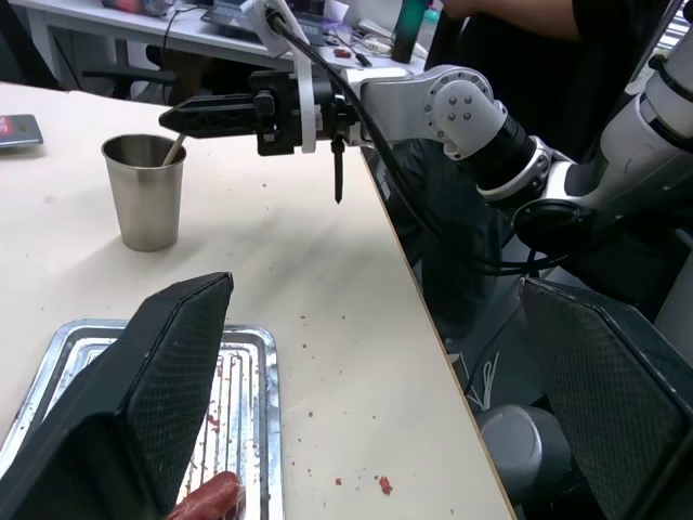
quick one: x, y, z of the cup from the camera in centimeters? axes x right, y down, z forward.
[-15.8, -5.7, 34.1]

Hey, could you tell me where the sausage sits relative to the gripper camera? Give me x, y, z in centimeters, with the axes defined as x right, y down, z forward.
[-6.2, 11.8, 20.9]

